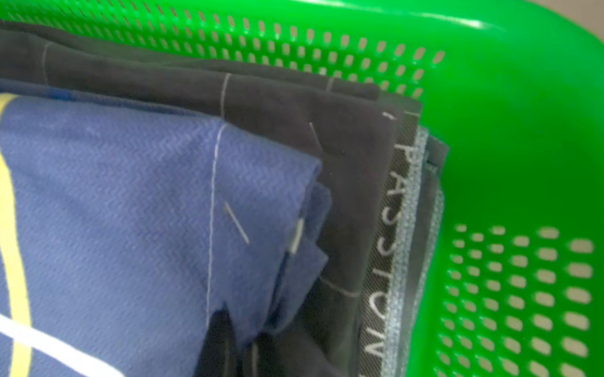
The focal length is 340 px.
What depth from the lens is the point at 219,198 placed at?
0.09 m

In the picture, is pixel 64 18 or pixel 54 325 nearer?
pixel 54 325

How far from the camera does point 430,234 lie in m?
0.17

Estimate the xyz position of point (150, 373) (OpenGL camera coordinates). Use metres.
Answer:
(-0.048, -0.053, -0.105)

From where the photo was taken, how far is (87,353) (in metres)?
0.11

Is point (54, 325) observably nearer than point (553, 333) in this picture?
Yes

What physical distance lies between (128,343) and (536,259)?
0.485 ft

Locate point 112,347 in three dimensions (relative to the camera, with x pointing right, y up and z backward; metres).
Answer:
(-0.061, -0.048, -0.105)

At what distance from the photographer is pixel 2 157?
0.298 ft

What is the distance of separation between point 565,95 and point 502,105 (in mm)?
20

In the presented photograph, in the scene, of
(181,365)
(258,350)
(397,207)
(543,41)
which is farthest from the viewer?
(397,207)

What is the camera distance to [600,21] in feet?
0.76

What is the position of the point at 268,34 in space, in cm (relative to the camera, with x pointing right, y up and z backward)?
(-1.6, 6.6, -14.7)

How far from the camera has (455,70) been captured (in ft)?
0.48

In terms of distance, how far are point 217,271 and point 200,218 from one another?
0.01m

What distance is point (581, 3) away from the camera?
0.767 feet

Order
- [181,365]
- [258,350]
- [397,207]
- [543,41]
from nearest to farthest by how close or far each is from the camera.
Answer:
[258,350] → [181,365] → [543,41] → [397,207]

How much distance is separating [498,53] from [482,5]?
1.7cm

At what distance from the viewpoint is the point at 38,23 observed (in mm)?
168

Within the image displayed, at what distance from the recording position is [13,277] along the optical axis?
0.344 ft

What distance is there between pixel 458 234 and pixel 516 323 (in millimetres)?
48

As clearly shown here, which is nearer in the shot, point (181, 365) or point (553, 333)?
point (181, 365)
